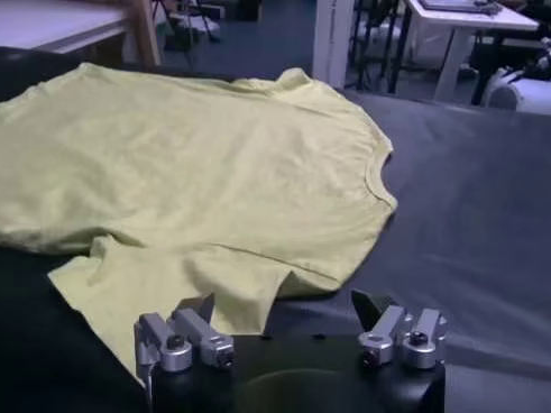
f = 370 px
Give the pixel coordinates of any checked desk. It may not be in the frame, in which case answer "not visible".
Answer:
not visible
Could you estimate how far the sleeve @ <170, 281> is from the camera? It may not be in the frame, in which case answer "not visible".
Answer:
around 286 millimetres
